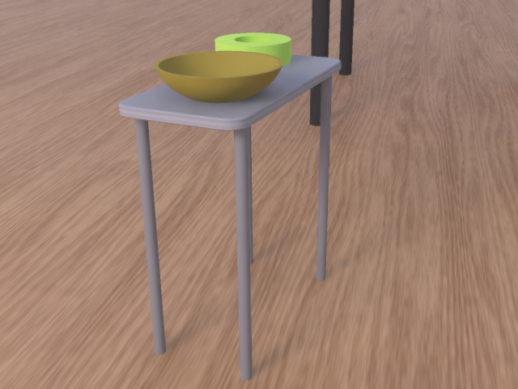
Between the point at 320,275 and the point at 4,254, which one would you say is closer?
the point at 320,275

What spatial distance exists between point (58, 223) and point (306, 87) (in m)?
0.40

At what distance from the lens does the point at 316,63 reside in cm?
56.4

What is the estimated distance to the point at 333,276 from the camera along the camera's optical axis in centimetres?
65.4

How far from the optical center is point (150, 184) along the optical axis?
19.07 inches

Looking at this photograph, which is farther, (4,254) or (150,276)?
(4,254)

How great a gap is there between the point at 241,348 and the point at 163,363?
73 mm

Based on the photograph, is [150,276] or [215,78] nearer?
[215,78]

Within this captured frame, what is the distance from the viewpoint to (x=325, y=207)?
0.62 m

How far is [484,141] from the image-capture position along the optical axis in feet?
3.38

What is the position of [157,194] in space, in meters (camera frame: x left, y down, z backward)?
(0.130, -0.001, -0.850)

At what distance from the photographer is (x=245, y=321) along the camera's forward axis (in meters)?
0.49

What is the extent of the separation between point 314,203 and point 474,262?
0.21m

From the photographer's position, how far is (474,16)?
221.9 centimetres

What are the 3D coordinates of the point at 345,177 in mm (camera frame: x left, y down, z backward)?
(-116, -23, -898)

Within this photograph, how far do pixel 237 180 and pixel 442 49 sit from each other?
55.22 inches

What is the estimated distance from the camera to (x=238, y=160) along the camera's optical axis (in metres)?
0.44
